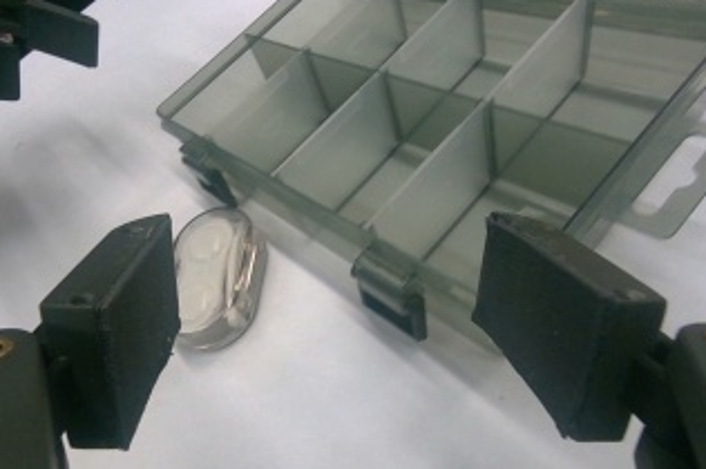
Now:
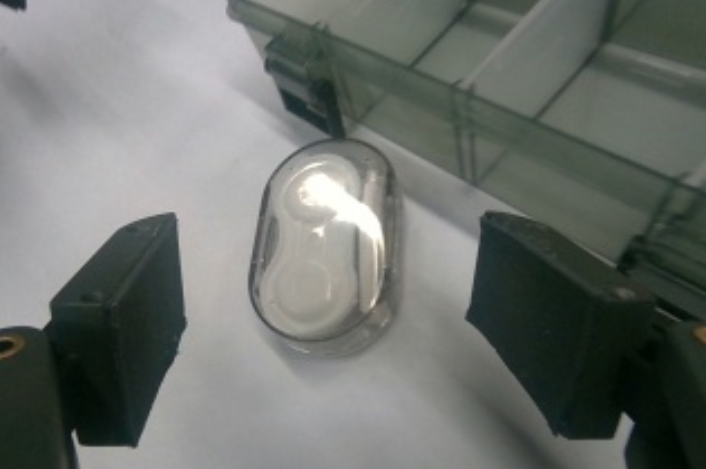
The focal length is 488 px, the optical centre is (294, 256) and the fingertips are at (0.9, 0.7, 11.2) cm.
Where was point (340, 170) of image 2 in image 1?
[223, 228]
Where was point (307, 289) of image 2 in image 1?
[191, 303]
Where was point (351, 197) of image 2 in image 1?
[226, 245]
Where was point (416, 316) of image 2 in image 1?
[265, 323]
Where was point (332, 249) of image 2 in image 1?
[210, 277]
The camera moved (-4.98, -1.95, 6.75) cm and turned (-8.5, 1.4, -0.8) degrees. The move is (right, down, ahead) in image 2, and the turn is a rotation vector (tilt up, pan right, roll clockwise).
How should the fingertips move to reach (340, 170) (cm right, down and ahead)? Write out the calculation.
Same point in image 1: (223, 228)
Lens distortion: small
Without the rotation = (223, 228) rotated by (8.5, -1.4, 0.8) degrees = (210, 153)
Disparity in x = 210 − 340 = -130 px
Pixels from centre = 210 − 294 = -84 px
Depth = (focal length × move right − pixels from centre × move ahead) ÷ disparity = (488 × (-4.98) − (-84) × 6.75) ÷ (-130) = (-2430.24 − (-567)) ÷ (-130) = -1863.24 ÷ (-130) = 14.3 cm
Right of the camera = (x − centre x) × depth ÷ focal length = (340 − 294) × 14.3 ÷ 488 = 1.3 cm
Down from the camera = (y − centre y) × depth ÷ focal length = (170 − 256) × 14.3 ÷ 488 = -2.5 cm
Offset = (right, down, depth) − fingertips = (1.3, -2.5, 14.3) − (0.9, 0.7, 11.2) = (0.4, -3.2, 3.1) cm
Between the fingers? no
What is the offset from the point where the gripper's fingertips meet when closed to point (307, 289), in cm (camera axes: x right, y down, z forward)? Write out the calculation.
Same point in image 1: (191, 303)
Lens distortion: small
Without the rotation = (191, 303) rotated by (8.5, -1.4, 0.8) degrees = (179, 229)
Disparity in x = 179 − 307 = -128 px
Pixels from centre = 179 − 294 = -115 px
Depth = (focal length × move right − pixels from centre × move ahead) ÷ disparity = (488 × (-4.98) − (-115) × 6.75) ÷ (-128) = (-2430.24 − (-776.25)) ÷ (-128) = -1653.99 ÷ (-128) = 12.9 cm
Right of the camera = (x − centre x) × depth ÷ focal length = (307 − 294) × 12.9 ÷ 488 = 0.3 cm
Down from the camera = (y − centre y) × depth ÷ focal length = (289 − 256) × 12.9 ÷ 488 = 0.9 cm
Offset = (right, down, depth) − fingertips = (0.3, 0.9, 12.9) − (0.9, 0.7, 11.2) = (-0.6, 0.2, 1.7) cm
Between the fingers? no
